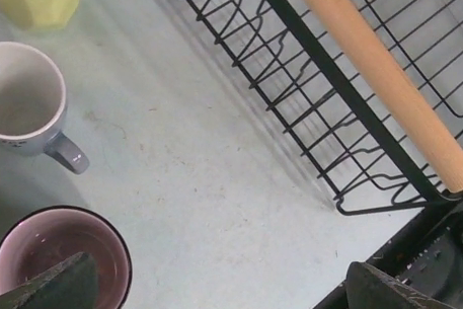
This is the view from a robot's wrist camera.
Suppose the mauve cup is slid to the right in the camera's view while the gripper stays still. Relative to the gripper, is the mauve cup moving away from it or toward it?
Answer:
Toward it.
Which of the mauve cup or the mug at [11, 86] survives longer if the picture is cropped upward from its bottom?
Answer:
The mug.
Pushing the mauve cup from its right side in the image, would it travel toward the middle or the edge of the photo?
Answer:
The edge.
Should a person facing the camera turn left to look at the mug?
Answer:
No.
